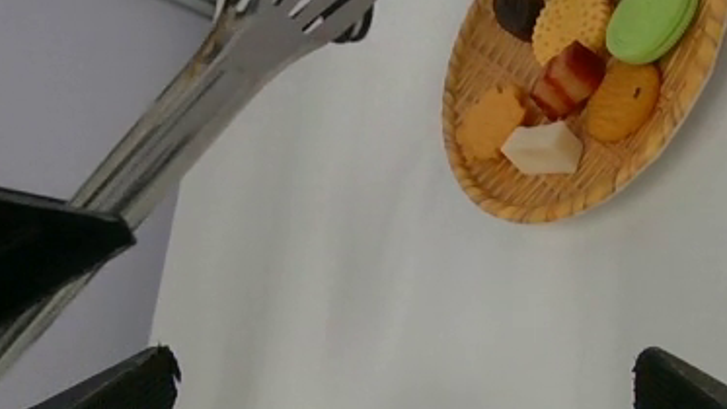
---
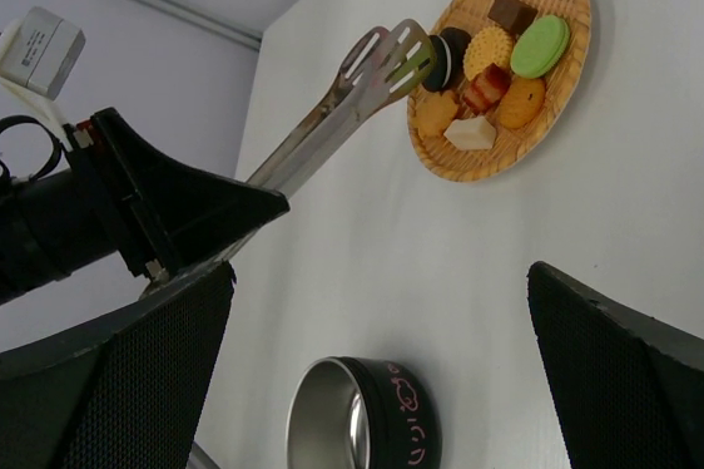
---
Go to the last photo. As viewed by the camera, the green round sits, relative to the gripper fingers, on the right.
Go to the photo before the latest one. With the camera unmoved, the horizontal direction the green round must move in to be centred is left.
